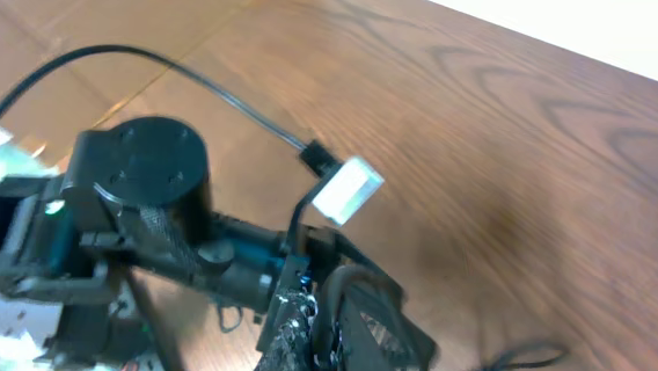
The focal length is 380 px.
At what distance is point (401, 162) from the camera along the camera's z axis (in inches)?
22.46

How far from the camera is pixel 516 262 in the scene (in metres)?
0.452

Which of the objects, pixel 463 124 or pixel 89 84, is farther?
pixel 89 84

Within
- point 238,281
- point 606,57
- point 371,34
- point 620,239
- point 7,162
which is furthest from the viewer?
point 7,162

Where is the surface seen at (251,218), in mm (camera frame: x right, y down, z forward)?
(-125, 53, 603)

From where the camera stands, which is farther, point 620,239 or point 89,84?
point 89,84

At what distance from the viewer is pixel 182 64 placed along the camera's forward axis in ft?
2.953

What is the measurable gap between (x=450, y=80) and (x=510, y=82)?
3.48 inches

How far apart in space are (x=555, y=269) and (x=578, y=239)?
0.046 meters

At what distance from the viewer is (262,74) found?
78.0 centimetres

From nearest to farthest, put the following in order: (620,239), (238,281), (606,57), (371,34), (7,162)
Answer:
(238,281), (620,239), (606,57), (371,34), (7,162)

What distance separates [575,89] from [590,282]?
27.7 cm

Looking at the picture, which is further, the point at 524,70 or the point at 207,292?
the point at 524,70

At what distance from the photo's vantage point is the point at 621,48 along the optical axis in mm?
520

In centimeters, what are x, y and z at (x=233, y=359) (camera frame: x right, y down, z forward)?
(-12.8, 23.4, 49.6)

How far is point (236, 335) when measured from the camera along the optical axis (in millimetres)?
511

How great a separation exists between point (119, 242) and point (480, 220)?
16.50 inches

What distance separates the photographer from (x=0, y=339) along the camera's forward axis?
1.151 feet

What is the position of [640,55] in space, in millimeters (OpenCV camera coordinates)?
(405, -170, 508)

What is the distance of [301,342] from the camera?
7.1cm

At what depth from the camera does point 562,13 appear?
0.553 metres

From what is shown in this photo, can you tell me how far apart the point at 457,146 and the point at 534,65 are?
0.595 ft

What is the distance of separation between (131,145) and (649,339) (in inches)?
19.29
